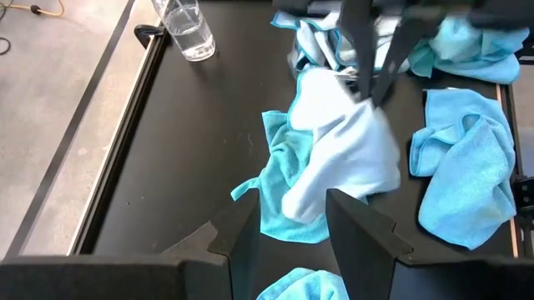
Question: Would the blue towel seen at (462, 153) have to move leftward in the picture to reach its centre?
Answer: yes

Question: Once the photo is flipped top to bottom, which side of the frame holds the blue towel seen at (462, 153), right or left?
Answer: right

